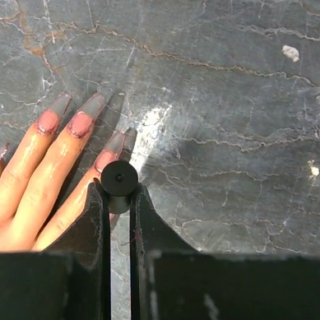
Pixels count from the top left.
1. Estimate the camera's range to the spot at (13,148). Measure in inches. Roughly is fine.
8
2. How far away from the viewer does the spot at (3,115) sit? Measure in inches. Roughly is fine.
8
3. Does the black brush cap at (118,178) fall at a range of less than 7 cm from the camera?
no
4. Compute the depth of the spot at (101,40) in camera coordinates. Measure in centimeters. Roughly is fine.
17
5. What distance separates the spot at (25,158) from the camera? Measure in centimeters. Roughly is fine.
17
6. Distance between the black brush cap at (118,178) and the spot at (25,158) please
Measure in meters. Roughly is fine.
0.07
